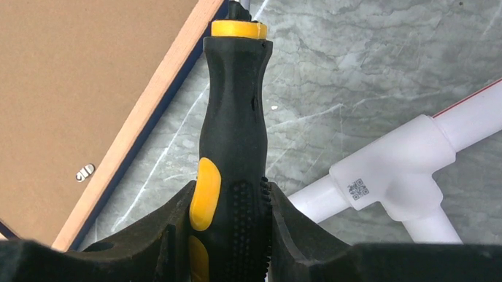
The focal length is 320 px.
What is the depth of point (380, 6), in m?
0.20
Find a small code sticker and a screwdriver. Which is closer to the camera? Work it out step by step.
Small code sticker: at (358, 190), depth: about 19.2 cm
Screwdriver: at (229, 239), depth: about 10.3 cm
Comparison: 10.3 < 19.2
Answer: screwdriver
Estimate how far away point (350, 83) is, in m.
0.21
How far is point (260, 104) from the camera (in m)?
0.10
